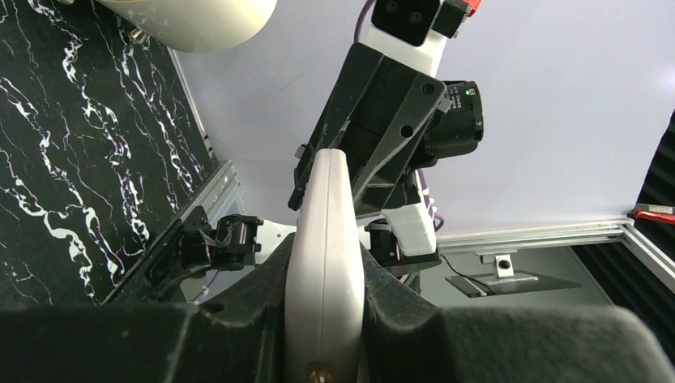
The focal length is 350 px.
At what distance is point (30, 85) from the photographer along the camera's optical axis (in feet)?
1.240

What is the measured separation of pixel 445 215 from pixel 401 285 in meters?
0.843

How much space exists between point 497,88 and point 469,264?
45.6cm

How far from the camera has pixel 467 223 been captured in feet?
2.946

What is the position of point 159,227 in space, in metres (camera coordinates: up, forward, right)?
(-0.059, 0.566, -0.293)

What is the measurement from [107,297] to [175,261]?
0.139 meters

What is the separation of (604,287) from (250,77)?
10.983 feet

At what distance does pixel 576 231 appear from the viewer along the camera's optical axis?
0.860m

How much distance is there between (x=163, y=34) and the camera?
18.46 inches

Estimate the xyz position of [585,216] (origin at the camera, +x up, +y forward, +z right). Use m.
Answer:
(-0.060, 0.860, 0.606)

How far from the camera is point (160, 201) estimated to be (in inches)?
22.81

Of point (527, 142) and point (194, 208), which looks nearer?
point (194, 208)

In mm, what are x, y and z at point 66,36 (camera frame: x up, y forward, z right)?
(196, 432, -344)

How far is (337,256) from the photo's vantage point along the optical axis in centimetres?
8.1

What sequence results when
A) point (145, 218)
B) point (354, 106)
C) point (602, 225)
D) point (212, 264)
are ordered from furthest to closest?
point (602, 225)
point (212, 264)
point (145, 218)
point (354, 106)

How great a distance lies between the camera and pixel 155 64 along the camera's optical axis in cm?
60.7

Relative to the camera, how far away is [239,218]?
583 mm

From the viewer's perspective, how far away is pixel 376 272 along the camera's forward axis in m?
0.097

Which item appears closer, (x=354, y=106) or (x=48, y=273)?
(x=354, y=106)

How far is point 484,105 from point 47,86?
727mm

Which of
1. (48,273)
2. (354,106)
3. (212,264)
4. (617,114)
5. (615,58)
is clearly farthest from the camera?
(617,114)

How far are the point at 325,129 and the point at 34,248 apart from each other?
14.16 inches

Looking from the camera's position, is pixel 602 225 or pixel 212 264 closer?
pixel 212 264
